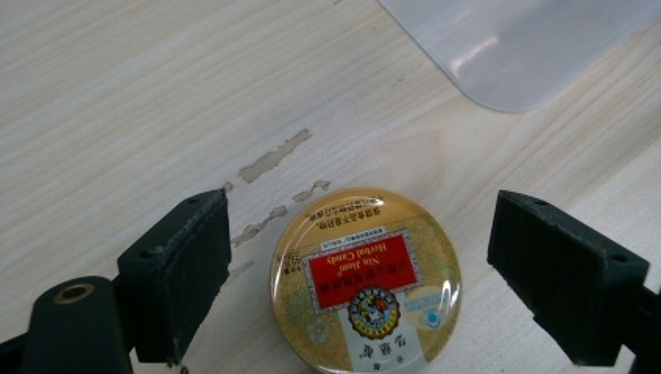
Of the two, the round candy tin at (367,287) and pixel (240,127), the one nearest the camera is the round candy tin at (367,287).
Relative to the camera, pixel (519,285) sits at a depth of 8.6 centimeters.
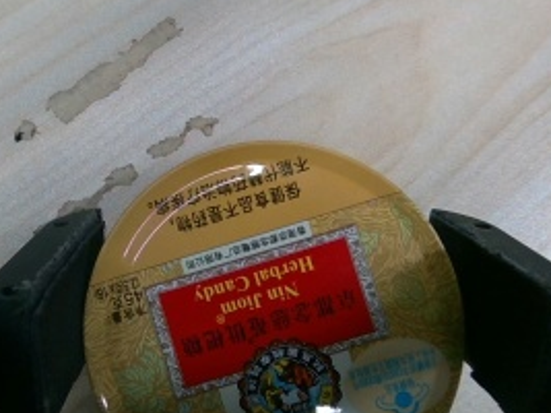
Relative to the camera, the round gold candy tin at (273,310) sits at a depth of 7.3 centimeters.
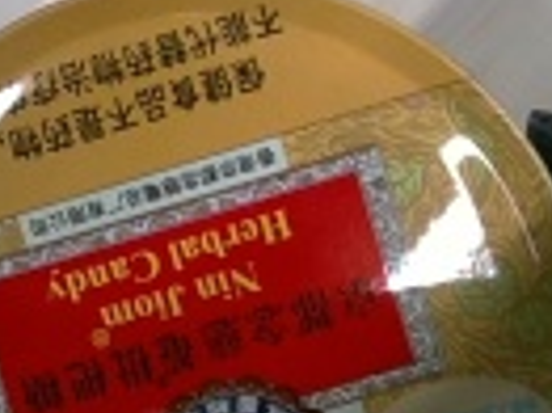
Relative to the camera, pixel (208,406) sits at a depth of 7.7 centimeters.
